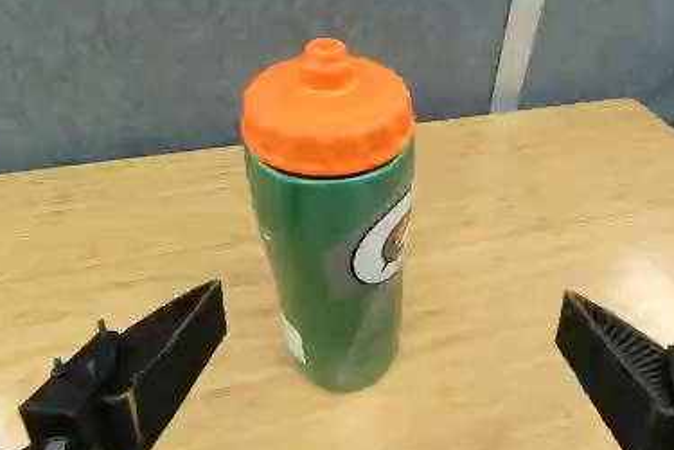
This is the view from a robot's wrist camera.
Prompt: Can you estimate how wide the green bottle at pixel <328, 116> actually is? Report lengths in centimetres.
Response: ~6.4 cm

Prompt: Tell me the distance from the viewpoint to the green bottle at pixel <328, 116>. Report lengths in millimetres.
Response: ~150 mm

